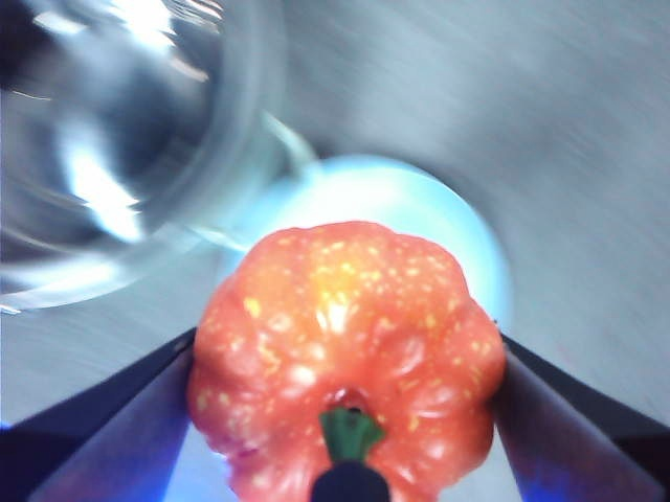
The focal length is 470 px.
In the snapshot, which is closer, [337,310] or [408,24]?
[337,310]

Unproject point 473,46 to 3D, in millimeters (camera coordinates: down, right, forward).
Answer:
(-159, 101, 370)

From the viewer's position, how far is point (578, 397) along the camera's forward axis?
0.096 metres

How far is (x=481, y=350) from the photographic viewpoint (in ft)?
0.369

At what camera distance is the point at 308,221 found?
35.4cm

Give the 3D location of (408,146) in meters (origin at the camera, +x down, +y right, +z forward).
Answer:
(-0.080, 0.051, 0.367)

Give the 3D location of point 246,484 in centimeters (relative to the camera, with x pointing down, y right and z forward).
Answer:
(5.2, -2.2, 10.5)

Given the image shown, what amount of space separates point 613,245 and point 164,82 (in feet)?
1.192

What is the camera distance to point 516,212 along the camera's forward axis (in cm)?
37.2

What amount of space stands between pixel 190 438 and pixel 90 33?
295mm

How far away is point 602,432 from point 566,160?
0.330m

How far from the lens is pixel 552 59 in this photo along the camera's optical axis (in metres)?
0.373

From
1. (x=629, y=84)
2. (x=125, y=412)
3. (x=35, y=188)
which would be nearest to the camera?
(x=125, y=412)

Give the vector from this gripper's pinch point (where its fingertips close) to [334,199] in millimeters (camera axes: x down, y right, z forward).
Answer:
(-64, -7, 219)

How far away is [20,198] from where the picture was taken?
0.324 m

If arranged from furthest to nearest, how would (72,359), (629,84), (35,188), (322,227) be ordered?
1. (629,84)
2. (72,359)
3. (35,188)
4. (322,227)

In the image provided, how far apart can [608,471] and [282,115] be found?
32.2 cm

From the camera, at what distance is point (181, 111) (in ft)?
1.114

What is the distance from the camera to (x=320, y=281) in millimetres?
109

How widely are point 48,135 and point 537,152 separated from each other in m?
0.361

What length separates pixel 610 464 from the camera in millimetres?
86

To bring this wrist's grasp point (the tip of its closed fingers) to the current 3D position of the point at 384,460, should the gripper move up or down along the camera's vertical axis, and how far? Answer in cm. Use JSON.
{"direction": "down", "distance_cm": 2.1}

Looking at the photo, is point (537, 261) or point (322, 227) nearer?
point (322, 227)

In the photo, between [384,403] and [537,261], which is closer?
[384,403]

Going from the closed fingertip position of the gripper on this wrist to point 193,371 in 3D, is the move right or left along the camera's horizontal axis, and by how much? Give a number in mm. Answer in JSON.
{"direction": "left", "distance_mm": 37}

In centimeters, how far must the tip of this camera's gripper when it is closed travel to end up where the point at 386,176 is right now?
22.8
